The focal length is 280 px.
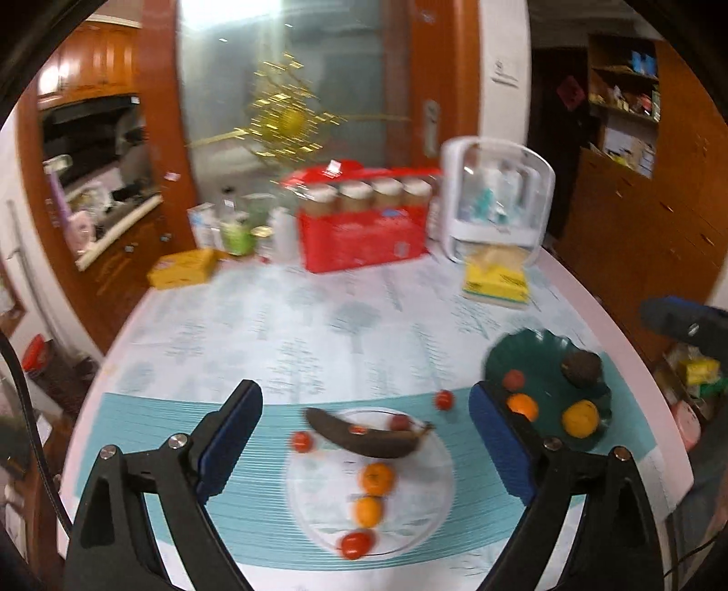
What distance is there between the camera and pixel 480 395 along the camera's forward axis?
0.342 feet

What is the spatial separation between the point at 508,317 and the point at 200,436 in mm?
531

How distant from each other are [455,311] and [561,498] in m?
0.479

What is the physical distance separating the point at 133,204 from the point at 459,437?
1.988m

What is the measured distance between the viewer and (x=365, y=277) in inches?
23.41

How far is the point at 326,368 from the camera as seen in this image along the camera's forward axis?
412 mm

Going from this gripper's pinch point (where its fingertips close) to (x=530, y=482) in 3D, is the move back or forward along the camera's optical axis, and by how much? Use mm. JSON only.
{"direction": "back", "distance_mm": 73}

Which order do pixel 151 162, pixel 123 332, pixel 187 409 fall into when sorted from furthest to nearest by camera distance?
pixel 151 162 → pixel 123 332 → pixel 187 409

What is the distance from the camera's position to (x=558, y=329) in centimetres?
45.2

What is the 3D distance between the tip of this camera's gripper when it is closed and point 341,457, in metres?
0.230

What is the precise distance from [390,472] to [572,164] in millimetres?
2433

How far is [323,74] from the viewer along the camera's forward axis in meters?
0.501

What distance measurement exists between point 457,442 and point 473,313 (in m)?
0.263

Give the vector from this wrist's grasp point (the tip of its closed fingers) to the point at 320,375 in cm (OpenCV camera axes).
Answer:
(-6.3, 6.6, 27.2)

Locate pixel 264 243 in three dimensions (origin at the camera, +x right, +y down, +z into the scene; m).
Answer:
(-0.247, -0.160, 0.658)

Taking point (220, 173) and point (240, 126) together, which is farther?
point (220, 173)

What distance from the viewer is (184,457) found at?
0.062m

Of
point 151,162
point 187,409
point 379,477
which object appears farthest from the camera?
point 151,162

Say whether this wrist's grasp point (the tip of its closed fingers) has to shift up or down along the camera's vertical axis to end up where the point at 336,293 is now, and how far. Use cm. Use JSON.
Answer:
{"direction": "up", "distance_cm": 6.2}

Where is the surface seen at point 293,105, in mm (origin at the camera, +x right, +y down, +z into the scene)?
(-170, -498, 542)

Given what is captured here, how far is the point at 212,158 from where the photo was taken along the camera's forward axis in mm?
590

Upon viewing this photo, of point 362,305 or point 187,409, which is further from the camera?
point 362,305

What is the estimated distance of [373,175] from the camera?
0.503 meters

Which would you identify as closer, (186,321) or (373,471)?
(373,471)

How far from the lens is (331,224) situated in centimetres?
52.2

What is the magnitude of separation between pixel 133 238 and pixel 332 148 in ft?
4.581

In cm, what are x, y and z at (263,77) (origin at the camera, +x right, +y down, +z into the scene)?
(-24.3, -56.4, 48.0)
